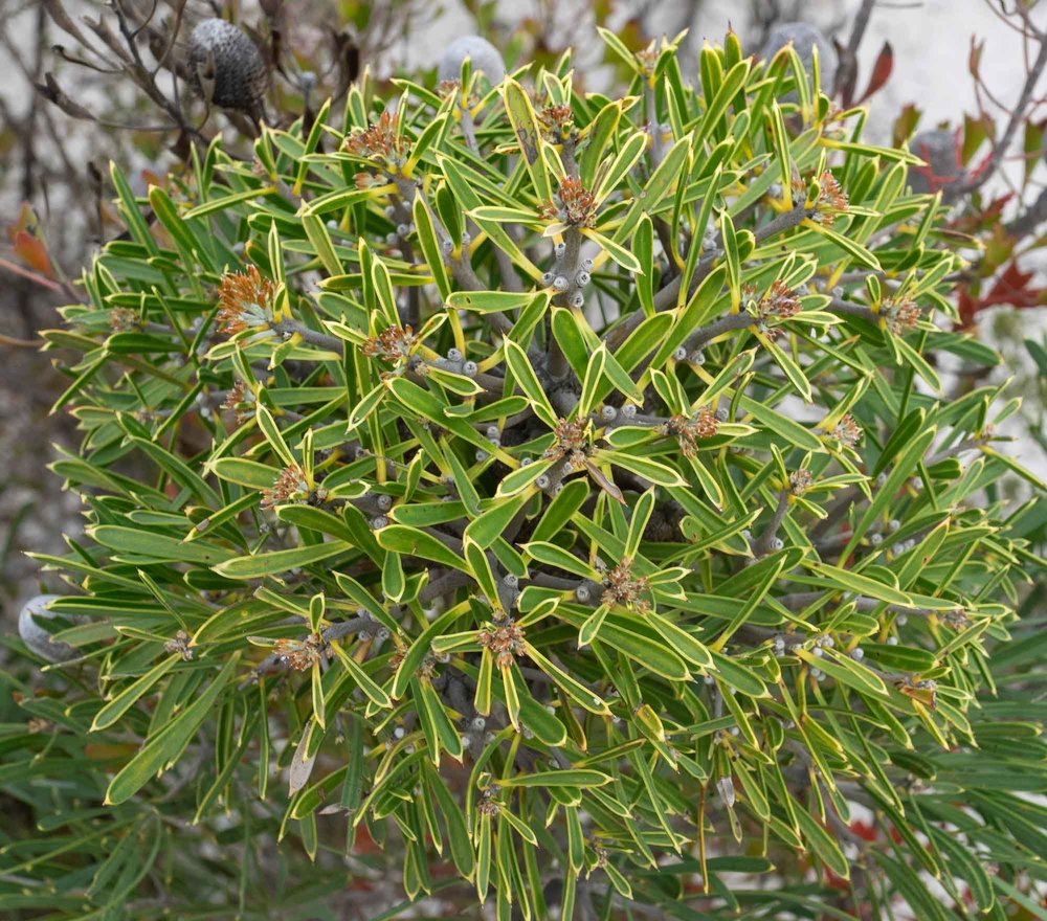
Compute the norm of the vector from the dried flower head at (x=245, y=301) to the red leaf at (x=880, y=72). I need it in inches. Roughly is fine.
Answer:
Approx. 13 in.
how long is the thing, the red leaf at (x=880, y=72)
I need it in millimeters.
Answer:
Approx. 29 mm.
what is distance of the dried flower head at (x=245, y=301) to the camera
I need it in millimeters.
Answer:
Approx. 405 mm.
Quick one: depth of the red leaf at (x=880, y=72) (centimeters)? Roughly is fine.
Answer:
Approx. 61 cm.
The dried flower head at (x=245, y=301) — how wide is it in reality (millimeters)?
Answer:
Approx. 18 mm.
